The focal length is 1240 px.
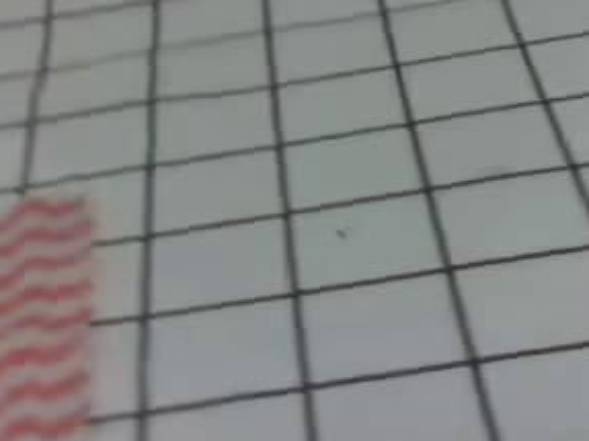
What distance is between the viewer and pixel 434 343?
379mm

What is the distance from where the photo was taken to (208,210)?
1.446 feet

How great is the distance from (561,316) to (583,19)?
17.4 centimetres

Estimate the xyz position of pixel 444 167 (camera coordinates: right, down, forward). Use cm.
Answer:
(5.4, -1.9, 44.7)

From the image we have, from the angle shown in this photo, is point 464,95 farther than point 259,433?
Yes

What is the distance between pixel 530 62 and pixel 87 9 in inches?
8.03

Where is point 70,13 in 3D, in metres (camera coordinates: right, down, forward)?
(-0.102, -0.094, 0.565)

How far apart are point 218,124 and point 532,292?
15.0cm

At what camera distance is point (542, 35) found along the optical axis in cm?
50.4

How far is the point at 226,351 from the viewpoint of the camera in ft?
1.26

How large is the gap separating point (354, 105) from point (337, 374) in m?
0.14

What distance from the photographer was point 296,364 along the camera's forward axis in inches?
14.87

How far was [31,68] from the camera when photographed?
532mm

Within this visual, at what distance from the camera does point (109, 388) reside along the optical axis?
1.242ft

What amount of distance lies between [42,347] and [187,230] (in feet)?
0.22

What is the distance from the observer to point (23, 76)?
0.53m

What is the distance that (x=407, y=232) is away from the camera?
421mm

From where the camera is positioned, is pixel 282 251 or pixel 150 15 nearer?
pixel 282 251

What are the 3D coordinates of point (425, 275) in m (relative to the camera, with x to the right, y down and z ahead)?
(0.042, 0.018, 0.404)

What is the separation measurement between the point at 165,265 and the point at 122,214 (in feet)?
0.12

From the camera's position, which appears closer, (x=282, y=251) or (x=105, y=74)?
(x=282, y=251)
